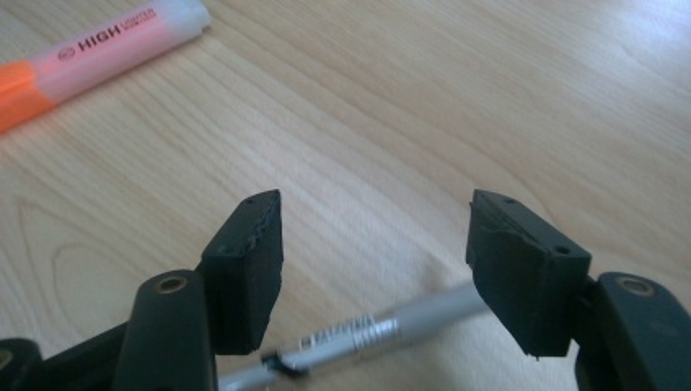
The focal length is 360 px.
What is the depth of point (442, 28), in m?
0.178
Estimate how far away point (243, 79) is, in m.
0.165
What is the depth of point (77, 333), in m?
0.119
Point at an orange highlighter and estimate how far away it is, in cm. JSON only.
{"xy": [44, 79], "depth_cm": 15.0}
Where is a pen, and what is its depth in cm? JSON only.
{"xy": [370, 331], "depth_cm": 11.0}
